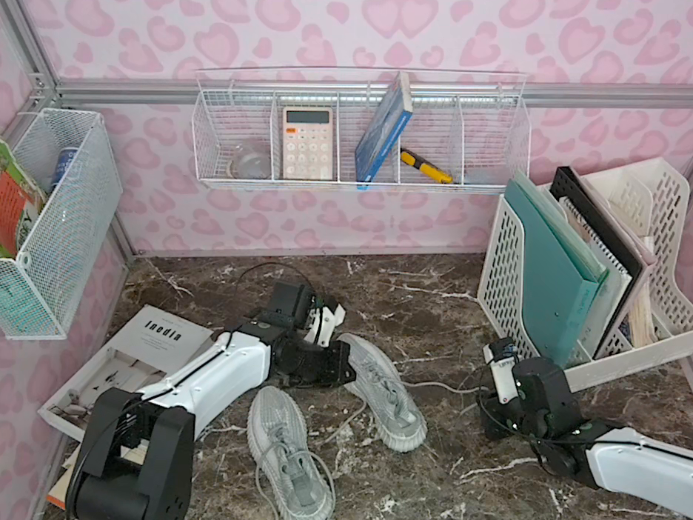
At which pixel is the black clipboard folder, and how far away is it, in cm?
(567, 184), 91.0 cm
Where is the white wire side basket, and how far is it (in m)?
(38, 294), 0.745 m
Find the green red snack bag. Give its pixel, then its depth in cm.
(1, 197), 76.6 cm
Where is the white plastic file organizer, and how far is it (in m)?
(670, 318), 1.078 m
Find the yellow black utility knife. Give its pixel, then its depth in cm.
(432, 170), 99.3 cm
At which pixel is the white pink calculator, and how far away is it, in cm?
(307, 133), 96.4 cm
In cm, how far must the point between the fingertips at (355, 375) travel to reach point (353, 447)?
12.5
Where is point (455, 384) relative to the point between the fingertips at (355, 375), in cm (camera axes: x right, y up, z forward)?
18.4, -2.8, 9.5
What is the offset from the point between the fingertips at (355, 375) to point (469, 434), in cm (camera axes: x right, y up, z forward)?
19.7, -10.5, 3.1
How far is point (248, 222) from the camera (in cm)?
121.5
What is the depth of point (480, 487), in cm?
89.7
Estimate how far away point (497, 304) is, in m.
1.063
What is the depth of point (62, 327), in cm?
81.3
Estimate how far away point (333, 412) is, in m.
0.984
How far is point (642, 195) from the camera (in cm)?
96.3
